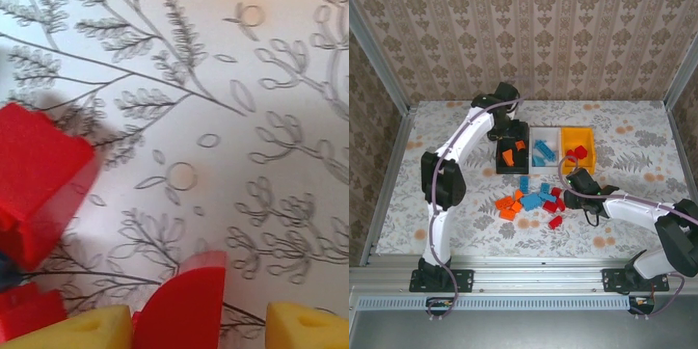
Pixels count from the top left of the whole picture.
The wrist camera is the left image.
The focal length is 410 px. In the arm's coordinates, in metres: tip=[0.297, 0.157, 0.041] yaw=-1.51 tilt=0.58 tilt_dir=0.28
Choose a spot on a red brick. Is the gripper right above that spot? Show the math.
Red brick: at (179, 341)
Where the gripper would land: (199, 322)
Error right in the picture ≈ -0.004 m
Error up in the picture ≈ -0.005 m
Picture right, in the arm's axes = (cos(yaw), sin(yaw)) = (cos(-1.51), sin(-1.51)) = (0.061, -0.998)
Picture up, in the arm's axes = (-sin(yaw), cos(yaw)) = (0.998, 0.061)
Move = error right · picture right + error up · picture up = -0.004 · (0.061, -0.998) + (-0.005) · (0.998, 0.061) = (-0.005, 0.004) m
Target = tip + move = (0.297, 0.157) + (-0.005, 0.004) = (0.292, 0.161) m
Distance to move = √((-0.005)² + 0.004²) = 0.006 m
Lined up (within 0.02 m)? 0.006 < 0.02, so yes
